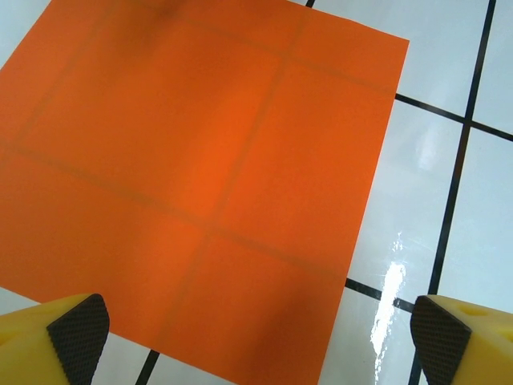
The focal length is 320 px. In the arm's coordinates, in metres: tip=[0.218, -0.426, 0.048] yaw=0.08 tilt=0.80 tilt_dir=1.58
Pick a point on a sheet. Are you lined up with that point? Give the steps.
Sheet: at (199, 184)
Spot straight below the gripper: (252, 308)
Error right in the picture ≈ -0.024 m
Error up in the picture ≈ 0.054 m
Picture right, in the arm's axes = (cos(yaw), sin(yaw)) = (cos(0.08), sin(0.08)) = (0.997, 0.080)
Picture up, in the arm's axes = (-sin(yaw), cos(yaw)) = (-0.080, 0.997)
Move = error right * picture right + error up * picture up = -0.024 * (0.997, 0.080) + 0.054 * (-0.080, 0.997) = (-0.028, 0.052) m
Goal = tip + move = (0.218, -0.426) + (-0.028, 0.052) = (0.190, -0.374) m
Length of the move = sqrt((-0.028)^2 + 0.052^2) = 0.059 m
Lined up (within 0.02 m)? 0.059 >= 0.02, so no
